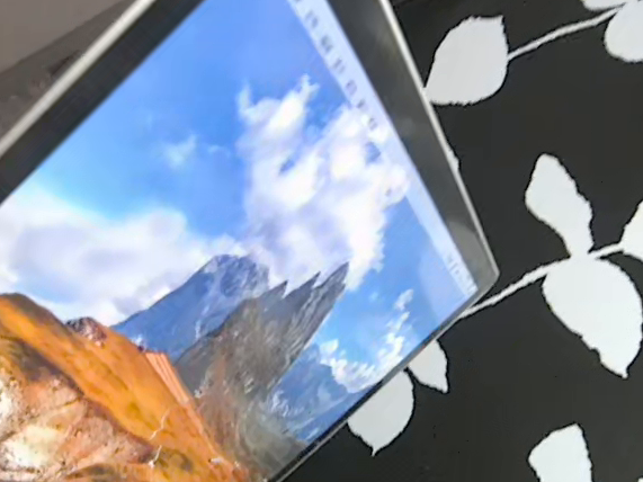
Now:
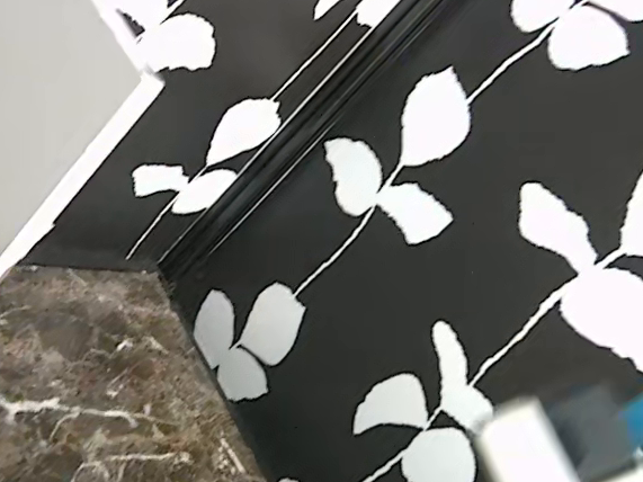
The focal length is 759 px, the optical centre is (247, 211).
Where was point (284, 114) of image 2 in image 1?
hidden
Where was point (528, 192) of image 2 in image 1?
[544, 163]
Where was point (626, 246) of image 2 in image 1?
[624, 243]
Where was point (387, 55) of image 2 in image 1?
out of view
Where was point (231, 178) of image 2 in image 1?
hidden
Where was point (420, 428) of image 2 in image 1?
hidden
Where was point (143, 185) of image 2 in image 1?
hidden
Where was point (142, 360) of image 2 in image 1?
hidden
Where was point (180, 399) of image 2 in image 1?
hidden
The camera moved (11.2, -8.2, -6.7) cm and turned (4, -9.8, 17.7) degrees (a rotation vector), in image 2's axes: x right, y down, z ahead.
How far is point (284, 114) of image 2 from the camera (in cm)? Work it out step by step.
Match in image 1: hidden, so can't triangulate
Estimated depth ≈ 87.2 cm
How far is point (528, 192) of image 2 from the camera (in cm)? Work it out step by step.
Match in image 1: (544, 163)
Lens distortion: small
With the camera's turn undone = (544, 163) rotated by (-4, 9.8, -17.7) degrees = (678, 98)
Parallax in x = 678 - 528 = 150 px
Pixels from centre = 678 - 247 = 431 px
Depth = (focal length × move right - pixels from centre × move ahead) / parallax = (759 × 11.2 - 431 × (-6.7)) / 150 = (8500.8 - (-2887.7)) / 150 = 11388.5 / 150 = 75.9 cm
